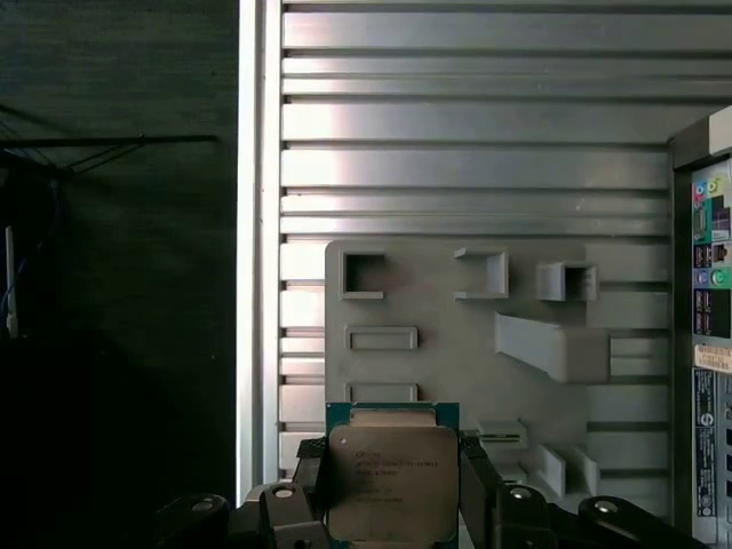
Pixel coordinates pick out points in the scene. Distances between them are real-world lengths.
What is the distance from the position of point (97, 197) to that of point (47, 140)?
0.921ft

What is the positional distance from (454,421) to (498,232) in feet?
0.826

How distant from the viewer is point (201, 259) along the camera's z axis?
1228 millimetres

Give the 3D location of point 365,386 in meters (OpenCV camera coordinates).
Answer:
(0.001, 0.087, 0.369)

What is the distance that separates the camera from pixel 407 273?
1.239 ft

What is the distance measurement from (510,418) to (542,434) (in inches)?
1.19

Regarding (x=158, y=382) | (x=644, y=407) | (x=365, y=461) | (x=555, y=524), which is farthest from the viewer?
(x=158, y=382)

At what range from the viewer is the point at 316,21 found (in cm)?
38.9

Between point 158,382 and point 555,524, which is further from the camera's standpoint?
point 158,382

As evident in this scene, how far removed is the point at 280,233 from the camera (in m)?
0.386

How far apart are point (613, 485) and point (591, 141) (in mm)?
293

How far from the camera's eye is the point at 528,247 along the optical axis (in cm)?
37.8

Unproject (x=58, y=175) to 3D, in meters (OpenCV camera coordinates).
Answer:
(-0.764, -0.260, 1.126)

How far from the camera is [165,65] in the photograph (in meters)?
1.254

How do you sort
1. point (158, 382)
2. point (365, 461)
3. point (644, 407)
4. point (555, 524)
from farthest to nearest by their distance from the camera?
point (158, 382), point (644, 407), point (365, 461), point (555, 524)

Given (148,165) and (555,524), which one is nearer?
(555,524)

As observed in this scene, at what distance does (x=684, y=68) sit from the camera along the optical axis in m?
0.386

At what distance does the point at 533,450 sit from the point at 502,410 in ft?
0.136

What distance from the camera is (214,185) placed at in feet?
4.056

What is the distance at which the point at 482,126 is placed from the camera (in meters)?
0.386

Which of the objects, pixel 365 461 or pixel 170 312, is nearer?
pixel 365 461

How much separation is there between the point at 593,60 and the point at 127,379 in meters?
1.264

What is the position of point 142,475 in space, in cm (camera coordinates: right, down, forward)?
(-59.8, 53.0, 121.4)
